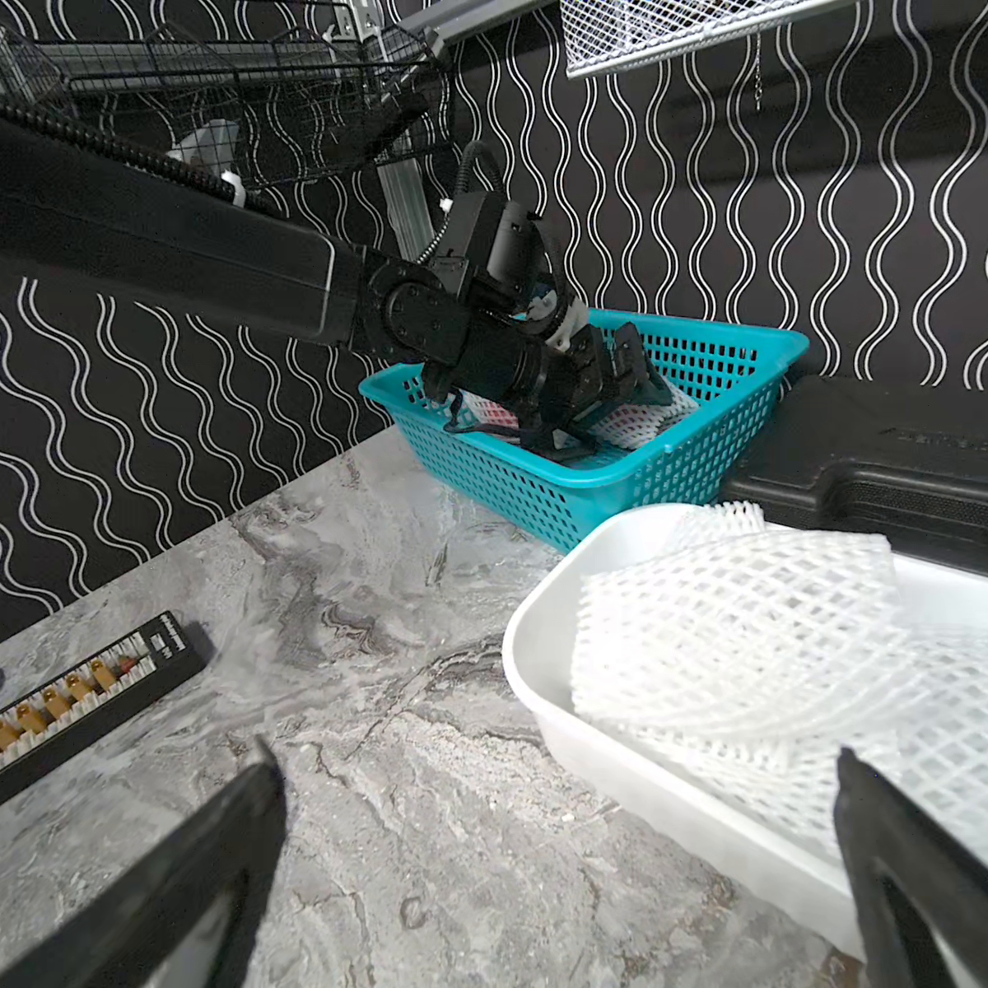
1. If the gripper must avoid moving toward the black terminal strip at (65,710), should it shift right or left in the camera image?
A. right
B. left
A
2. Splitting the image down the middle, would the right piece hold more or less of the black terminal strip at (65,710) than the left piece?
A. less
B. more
A
